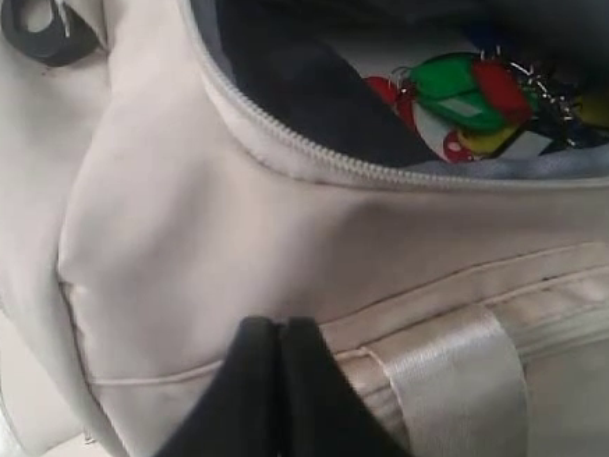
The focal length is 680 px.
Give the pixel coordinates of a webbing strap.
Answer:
(452, 396)

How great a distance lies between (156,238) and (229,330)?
0.090 ft

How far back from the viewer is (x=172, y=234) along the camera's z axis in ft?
0.524

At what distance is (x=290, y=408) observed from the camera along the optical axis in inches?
3.50

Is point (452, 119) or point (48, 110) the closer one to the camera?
point (48, 110)

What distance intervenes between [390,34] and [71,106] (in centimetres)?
21.8

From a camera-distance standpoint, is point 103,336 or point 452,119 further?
point 452,119

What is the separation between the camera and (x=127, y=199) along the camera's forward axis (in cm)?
16.1

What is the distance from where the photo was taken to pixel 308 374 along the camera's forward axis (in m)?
0.096

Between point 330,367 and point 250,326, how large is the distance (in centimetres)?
1.8

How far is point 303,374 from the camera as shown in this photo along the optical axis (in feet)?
0.315

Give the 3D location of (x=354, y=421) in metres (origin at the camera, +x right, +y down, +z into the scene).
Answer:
(0.006, 0.023, 0.086)

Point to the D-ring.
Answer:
(32,9)

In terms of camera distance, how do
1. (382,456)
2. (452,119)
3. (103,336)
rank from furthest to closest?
(452,119) > (103,336) > (382,456)

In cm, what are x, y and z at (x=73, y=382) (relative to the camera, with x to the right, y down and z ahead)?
(-5.7, 3.8, 17.1)

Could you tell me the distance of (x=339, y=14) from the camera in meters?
0.343

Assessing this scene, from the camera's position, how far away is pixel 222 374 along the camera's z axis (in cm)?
9.6

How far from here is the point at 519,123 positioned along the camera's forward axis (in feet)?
1.111
